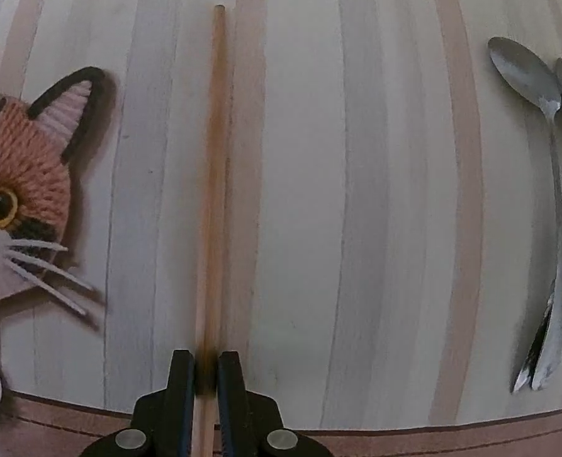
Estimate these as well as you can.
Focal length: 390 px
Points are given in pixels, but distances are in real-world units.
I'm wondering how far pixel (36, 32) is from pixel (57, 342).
12.6 centimeters
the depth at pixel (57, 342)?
11.7 centimeters
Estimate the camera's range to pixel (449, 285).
13.4 centimeters
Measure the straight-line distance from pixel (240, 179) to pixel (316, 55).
5.5 centimeters
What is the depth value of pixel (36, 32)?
12.2 centimeters
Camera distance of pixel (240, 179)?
12.8 centimeters
